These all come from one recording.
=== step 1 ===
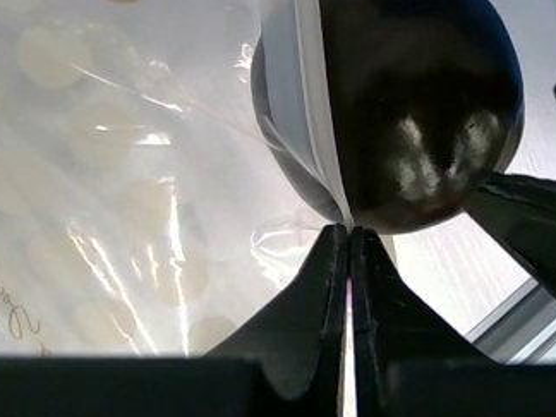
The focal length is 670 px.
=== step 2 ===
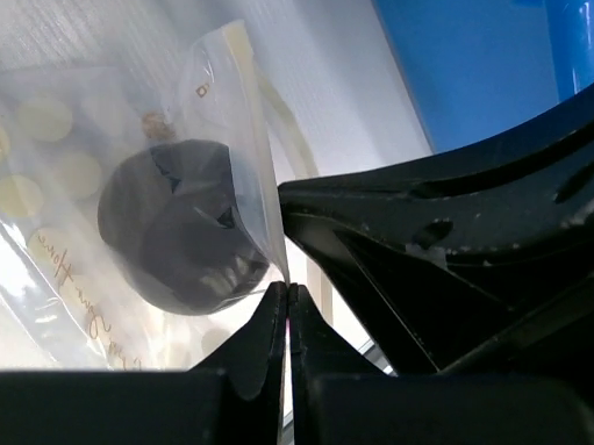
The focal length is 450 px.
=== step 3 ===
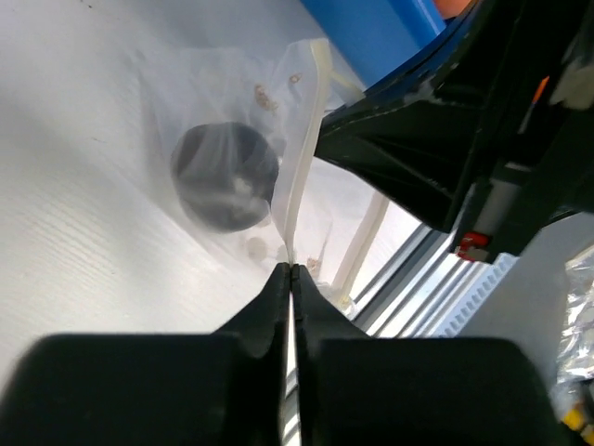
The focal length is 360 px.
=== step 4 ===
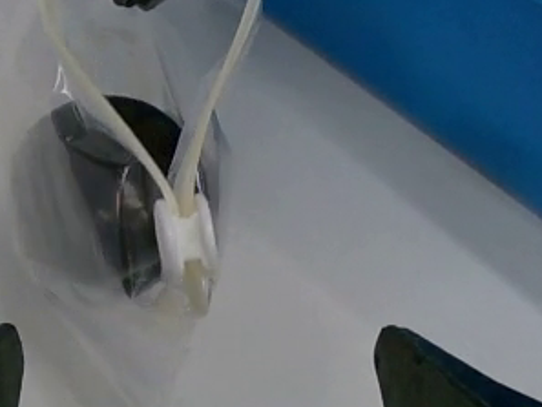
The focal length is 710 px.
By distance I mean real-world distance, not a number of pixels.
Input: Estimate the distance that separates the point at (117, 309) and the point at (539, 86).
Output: 18.1 cm
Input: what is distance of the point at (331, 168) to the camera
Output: 33.0 cm
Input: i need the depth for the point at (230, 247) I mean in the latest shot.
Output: 30.3 cm
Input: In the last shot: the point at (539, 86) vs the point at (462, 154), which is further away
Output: the point at (462, 154)
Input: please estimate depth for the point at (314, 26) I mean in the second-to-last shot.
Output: 27.6 cm
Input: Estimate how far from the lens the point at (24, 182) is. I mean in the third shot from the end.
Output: 18.2 cm
